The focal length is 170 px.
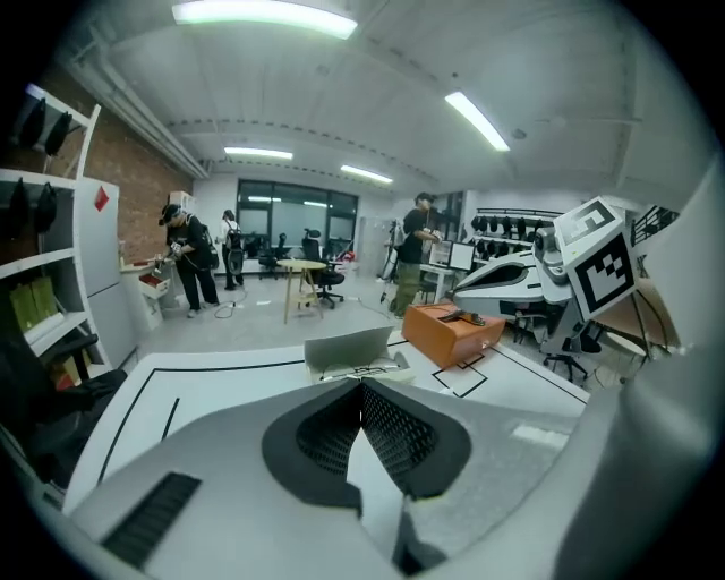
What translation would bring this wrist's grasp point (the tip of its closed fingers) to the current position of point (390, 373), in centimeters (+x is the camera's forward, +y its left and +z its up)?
(13.6, -3.6, -7.1)

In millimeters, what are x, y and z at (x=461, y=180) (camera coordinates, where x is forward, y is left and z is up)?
(3354, -2412, 2688)

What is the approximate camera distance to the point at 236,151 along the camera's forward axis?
6.959ft

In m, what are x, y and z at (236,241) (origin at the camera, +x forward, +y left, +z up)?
(2.623, 2.255, 0.906)

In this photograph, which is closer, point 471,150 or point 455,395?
point 455,395

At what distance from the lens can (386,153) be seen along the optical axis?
113.40 inches

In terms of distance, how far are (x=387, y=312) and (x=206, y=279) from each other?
9.178ft

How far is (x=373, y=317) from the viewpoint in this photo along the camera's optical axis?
8.192 feet

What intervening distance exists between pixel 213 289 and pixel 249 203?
9.842 ft

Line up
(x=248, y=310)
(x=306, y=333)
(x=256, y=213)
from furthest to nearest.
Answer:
(x=256, y=213), (x=248, y=310), (x=306, y=333)

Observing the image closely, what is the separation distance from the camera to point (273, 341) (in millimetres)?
1610

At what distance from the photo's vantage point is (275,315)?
216.9cm

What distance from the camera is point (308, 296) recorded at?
2242mm

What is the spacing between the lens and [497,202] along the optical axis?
3467 millimetres

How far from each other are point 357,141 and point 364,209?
265.1cm

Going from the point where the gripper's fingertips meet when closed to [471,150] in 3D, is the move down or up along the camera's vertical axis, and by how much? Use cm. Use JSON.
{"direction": "up", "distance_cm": 249.0}

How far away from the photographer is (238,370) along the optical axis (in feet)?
0.751

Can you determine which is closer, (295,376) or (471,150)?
(295,376)

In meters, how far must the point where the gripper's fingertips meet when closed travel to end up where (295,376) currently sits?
0.194

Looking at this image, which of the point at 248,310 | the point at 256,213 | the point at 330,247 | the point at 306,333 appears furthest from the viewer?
the point at 330,247

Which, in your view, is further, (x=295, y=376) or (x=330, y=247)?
(x=330, y=247)

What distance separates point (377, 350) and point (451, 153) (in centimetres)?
375.1

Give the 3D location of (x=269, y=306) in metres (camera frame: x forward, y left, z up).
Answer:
(2.411, 1.400, -0.220)

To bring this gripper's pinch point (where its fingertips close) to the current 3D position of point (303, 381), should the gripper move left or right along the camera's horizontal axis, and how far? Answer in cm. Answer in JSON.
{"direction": "left", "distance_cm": 9.8}

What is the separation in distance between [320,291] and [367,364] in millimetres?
2823

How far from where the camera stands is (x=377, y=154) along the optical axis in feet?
9.680

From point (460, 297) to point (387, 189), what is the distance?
611.8 centimetres
